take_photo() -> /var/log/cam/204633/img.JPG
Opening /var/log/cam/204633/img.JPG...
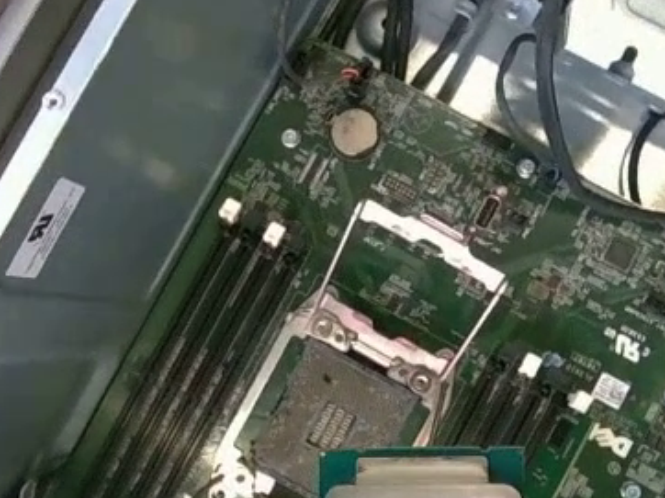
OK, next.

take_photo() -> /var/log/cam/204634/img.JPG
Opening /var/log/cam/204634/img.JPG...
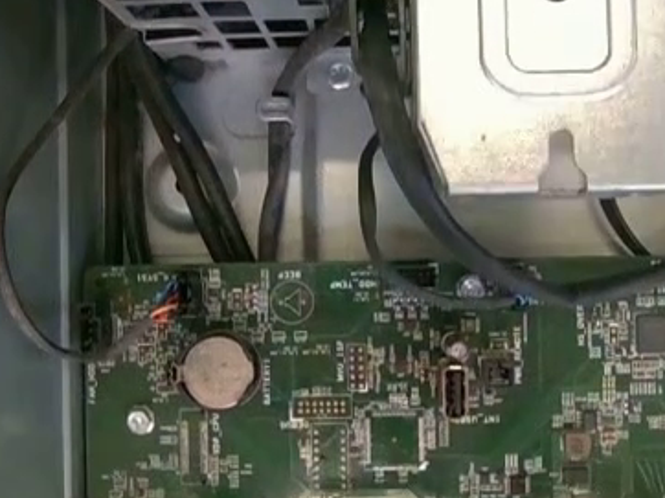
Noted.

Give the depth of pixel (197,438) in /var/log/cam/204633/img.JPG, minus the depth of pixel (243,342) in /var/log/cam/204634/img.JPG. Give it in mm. 99 mm
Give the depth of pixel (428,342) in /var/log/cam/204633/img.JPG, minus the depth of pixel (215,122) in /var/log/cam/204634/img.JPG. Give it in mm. 73 mm
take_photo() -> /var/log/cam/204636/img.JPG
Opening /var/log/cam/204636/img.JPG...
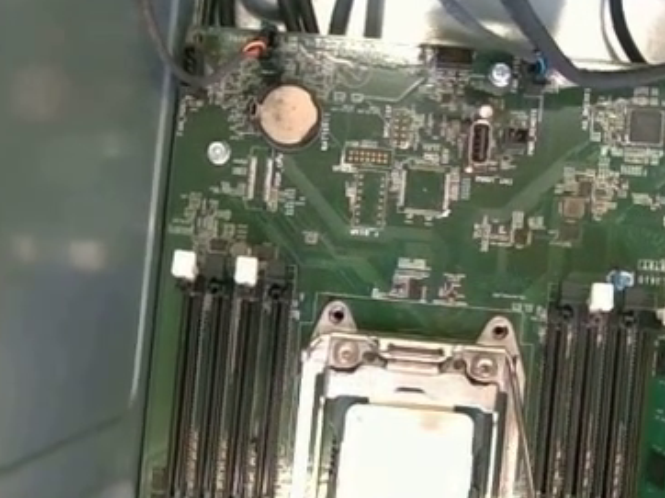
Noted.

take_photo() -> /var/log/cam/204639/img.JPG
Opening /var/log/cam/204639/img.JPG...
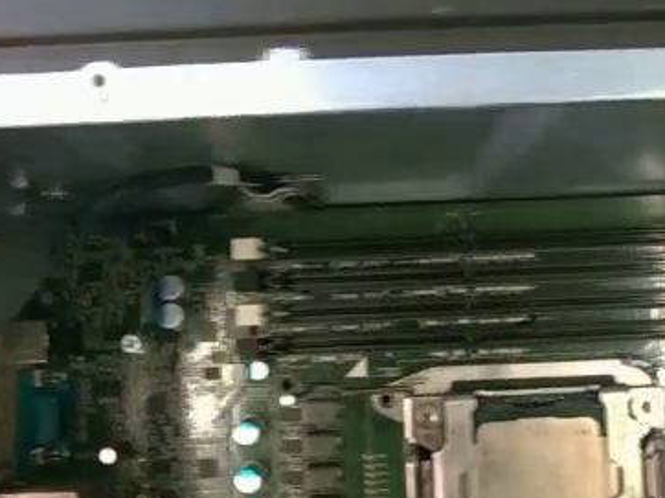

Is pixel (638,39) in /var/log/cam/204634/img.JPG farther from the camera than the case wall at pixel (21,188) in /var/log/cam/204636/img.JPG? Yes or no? no
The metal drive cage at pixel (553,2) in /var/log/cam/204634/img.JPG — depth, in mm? approximately 123 mm
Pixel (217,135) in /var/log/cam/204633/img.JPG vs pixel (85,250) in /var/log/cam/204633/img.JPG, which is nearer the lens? pixel (85,250) in /var/log/cam/204633/img.JPG
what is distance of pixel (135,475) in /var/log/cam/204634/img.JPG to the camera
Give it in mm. approximately 210 mm
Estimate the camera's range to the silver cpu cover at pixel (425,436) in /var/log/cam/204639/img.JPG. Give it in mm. approximately 228 mm
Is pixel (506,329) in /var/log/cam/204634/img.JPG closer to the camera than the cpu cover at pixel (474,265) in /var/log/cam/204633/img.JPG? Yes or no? yes
